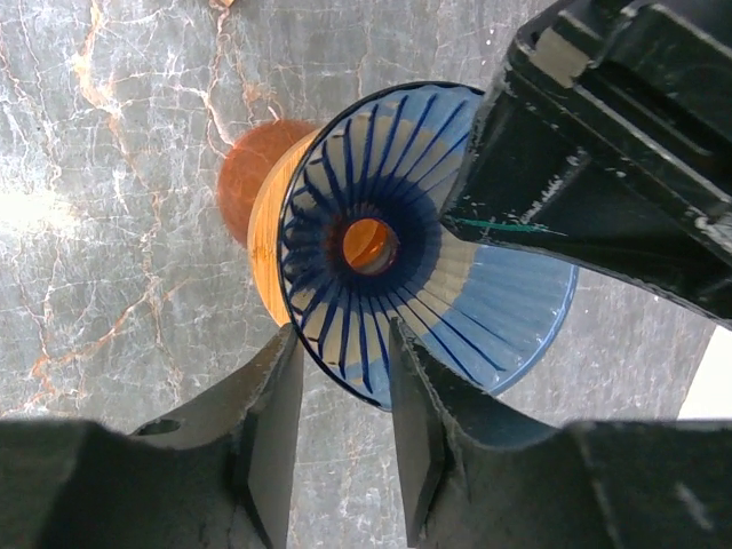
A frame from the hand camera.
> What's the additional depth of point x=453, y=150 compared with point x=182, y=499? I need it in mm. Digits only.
124
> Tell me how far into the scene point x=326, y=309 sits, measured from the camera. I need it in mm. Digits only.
177
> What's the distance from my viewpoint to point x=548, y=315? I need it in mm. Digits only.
165
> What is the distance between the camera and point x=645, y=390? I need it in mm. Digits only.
556
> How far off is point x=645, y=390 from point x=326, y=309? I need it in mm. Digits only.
513
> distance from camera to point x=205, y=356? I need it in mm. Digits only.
334
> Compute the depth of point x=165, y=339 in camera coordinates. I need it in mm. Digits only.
319
